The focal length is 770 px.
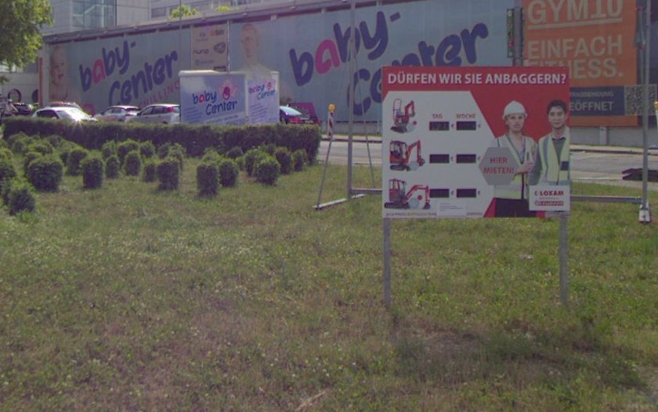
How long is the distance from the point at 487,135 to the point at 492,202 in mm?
442

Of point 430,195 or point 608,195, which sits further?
point 608,195

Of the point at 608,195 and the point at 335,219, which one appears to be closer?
the point at 335,219

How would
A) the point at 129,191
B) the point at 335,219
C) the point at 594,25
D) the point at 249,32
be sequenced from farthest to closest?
the point at 249,32 > the point at 594,25 > the point at 129,191 > the point at 335,219

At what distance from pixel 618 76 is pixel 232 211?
1095 inches

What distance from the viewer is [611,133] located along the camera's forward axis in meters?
34.8

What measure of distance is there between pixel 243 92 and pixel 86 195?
1258cm

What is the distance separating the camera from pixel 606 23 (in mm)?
34379

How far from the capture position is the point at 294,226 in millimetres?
8722

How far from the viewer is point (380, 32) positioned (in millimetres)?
41059

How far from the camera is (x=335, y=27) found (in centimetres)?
4284

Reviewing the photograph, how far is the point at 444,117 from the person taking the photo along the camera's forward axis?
5.47m

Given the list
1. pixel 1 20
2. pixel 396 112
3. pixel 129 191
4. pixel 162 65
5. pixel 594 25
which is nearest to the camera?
pixel 396 112

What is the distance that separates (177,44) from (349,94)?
1499 centimetres

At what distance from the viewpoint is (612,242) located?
8.07 meters

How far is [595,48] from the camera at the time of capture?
114ft

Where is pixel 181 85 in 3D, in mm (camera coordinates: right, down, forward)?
(-4821, -3754, 24677)

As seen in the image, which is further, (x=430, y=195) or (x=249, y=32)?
(x=249, y=32)

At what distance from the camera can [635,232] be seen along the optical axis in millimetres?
8720

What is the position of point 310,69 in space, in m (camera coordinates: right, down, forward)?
(-1.08, -7.56, 44.37)

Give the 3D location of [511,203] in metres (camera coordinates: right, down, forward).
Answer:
(1.21, -0.04, 5.62)

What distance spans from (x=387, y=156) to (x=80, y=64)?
5809 cm

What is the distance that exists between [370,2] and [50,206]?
34.1m
